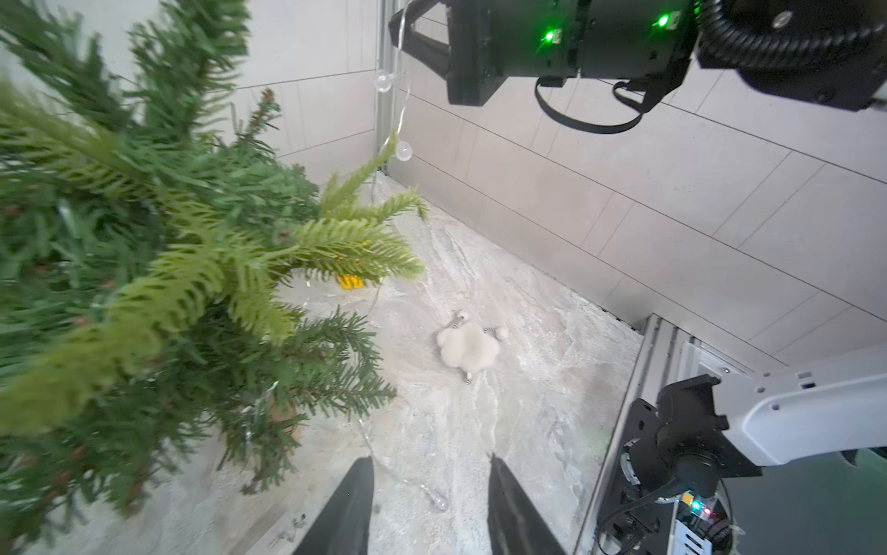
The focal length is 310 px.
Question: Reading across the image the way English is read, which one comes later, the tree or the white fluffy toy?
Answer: the white fluffy toy

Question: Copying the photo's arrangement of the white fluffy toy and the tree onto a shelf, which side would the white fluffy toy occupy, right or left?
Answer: right

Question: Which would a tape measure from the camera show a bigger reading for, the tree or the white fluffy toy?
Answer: the white fluffy toy

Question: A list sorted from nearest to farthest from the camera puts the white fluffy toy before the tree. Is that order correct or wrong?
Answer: wrong

